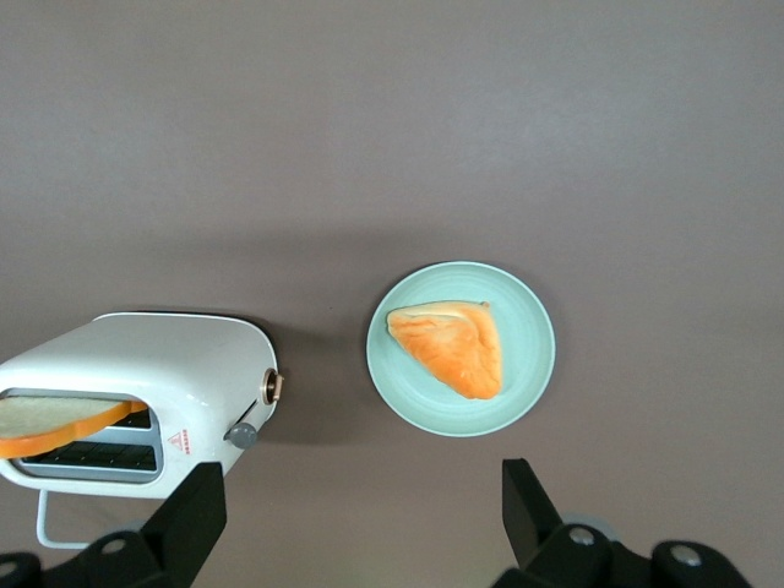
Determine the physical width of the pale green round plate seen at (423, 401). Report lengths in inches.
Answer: The pale green round plate seen at (423, 401): about 8.0 inches.
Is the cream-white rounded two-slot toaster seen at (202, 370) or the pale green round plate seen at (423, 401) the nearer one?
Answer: The cream-white rounded two-slot toaster sits closer.
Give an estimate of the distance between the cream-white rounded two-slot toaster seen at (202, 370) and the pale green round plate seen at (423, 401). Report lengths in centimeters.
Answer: Around 24.2 centimeters.
